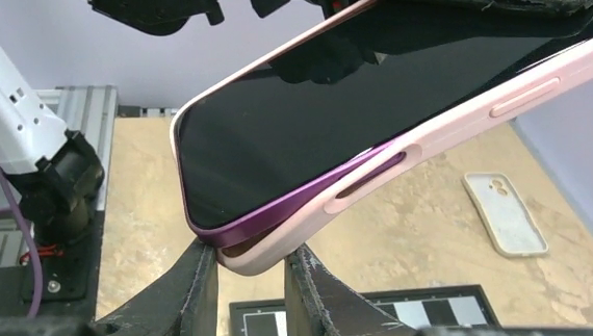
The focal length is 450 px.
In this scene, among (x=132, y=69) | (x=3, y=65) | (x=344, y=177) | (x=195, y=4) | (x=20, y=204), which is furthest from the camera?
(x=132, y=69)

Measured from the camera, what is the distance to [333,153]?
117 mm

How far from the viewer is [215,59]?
759 millimetres

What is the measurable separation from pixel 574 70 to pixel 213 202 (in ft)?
0.312

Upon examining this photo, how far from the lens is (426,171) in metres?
0.740

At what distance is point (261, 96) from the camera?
144 millimetres

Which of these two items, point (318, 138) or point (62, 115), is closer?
point (318, 138)

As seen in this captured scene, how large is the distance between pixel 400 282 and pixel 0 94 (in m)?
0.496

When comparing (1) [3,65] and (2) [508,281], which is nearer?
(1) [3,65]

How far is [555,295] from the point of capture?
0.612m

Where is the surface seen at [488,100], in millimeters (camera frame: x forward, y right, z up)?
(113, 46, 16)

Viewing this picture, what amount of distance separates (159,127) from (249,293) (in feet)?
1.067

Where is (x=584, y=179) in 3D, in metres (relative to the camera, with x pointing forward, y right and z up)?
(0.756, 0.457, -0.019)

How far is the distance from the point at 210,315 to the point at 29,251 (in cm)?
49.1

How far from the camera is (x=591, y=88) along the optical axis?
0.747 metres

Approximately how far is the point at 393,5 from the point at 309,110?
0.051 meters

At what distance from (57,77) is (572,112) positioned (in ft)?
2.785

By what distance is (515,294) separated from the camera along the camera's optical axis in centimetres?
60.3

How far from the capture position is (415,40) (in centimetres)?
13.7

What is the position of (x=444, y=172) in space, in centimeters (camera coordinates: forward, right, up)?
(74.4, 23.5, -0.8)

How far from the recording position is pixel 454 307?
0.549 metres

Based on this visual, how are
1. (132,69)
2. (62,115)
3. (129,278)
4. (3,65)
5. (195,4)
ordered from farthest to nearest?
1. (132,69)
2. (62,115)
3. (129,278)
4. (3,65)
5. (195,4)

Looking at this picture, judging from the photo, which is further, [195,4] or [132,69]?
[132,69]
